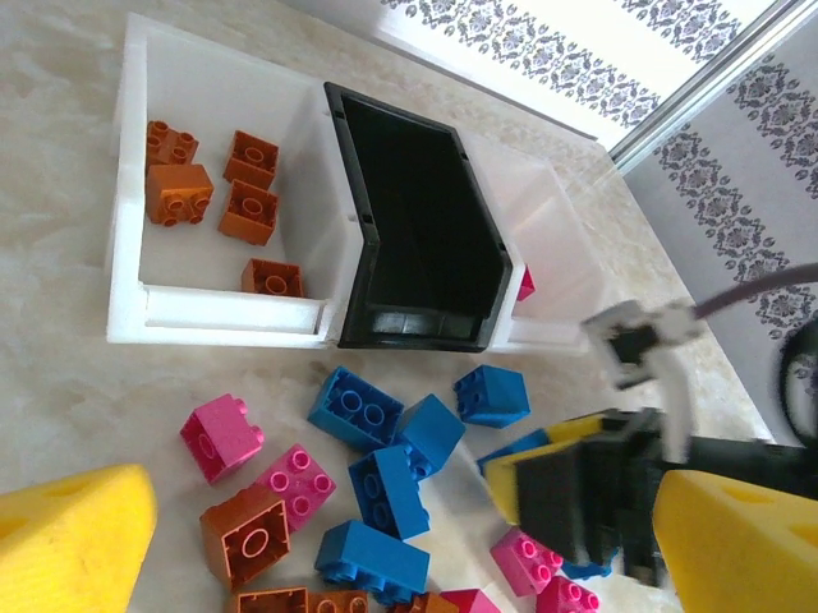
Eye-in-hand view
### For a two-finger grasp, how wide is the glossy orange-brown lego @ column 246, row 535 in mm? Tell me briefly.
Probably around 38 mm.

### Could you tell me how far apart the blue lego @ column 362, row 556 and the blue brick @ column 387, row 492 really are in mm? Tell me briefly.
Roughly 35 mm in a straight line.

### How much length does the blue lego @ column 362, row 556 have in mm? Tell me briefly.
Somewhere around 55 mm.

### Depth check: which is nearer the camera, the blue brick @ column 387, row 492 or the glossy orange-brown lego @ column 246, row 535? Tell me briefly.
I'd say the glossy orange-brown lego.

